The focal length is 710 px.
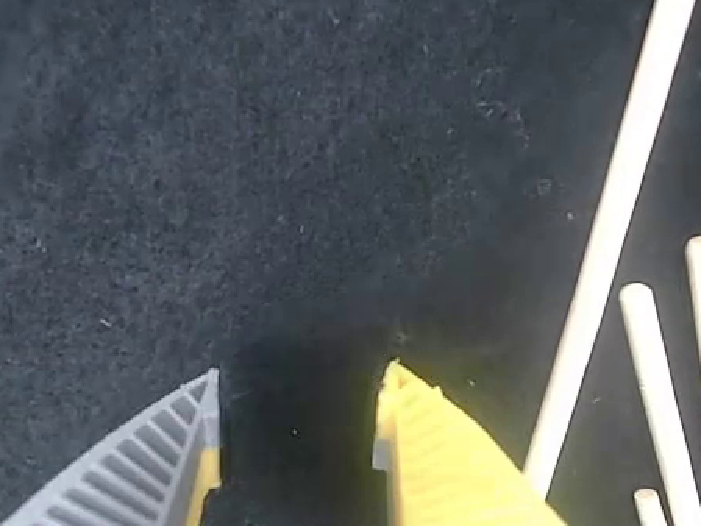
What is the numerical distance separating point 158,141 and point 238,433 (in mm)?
58

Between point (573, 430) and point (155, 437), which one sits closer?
point (155, 437)

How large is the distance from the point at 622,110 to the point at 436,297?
1.81 inches

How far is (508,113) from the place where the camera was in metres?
0.13

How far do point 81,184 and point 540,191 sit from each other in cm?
8.2

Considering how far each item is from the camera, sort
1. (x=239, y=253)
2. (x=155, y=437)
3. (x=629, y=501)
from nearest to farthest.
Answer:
(x=155, y=437) → (x=239, y=253) → (x=629, y=501)

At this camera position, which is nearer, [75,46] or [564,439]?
[75,46]

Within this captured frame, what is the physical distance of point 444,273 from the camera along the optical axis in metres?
0.13

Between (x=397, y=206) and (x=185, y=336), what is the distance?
0.152 ft

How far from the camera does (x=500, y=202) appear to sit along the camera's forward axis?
0.432 ft

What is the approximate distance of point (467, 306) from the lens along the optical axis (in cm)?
13.6

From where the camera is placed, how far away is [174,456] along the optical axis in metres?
0.10

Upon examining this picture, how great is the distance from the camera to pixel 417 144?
128 millimetres

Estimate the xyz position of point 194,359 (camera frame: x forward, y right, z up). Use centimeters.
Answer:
(13.3, -3.0, -1.8)

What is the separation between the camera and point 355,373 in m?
0.14

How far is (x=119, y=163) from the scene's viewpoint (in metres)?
0.12

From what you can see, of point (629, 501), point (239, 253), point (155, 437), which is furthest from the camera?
point (629, 501)

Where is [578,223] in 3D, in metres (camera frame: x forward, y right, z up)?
(0.134, 0.042, 0.007)

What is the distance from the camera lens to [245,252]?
0.423 feet

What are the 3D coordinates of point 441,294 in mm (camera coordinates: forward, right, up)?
(135, 17, -6)

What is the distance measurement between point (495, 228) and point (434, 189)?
0.01 meters

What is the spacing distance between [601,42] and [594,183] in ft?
0.08
